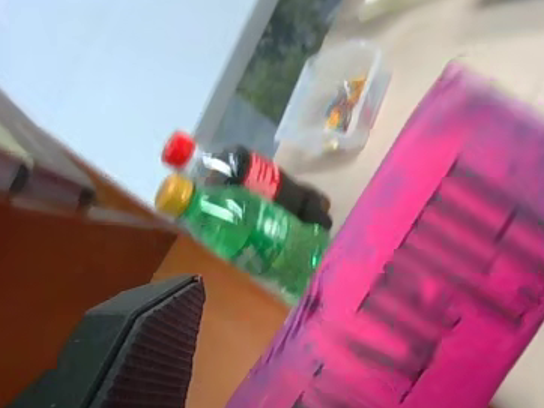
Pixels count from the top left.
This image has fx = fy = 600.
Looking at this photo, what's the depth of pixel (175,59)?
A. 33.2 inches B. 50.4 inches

A

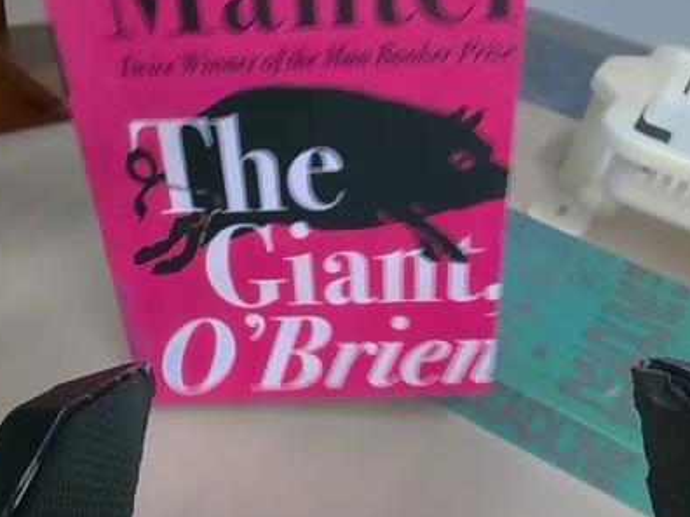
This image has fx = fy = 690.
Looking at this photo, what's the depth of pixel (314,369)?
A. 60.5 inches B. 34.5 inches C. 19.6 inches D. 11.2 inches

D

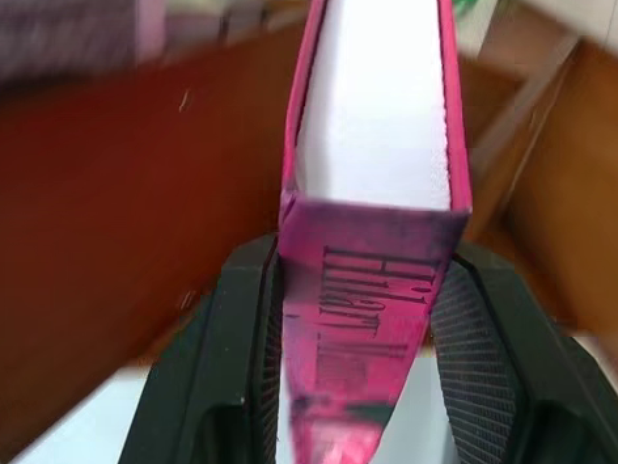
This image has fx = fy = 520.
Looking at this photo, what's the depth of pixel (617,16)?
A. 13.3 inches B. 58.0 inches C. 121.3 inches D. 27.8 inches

A

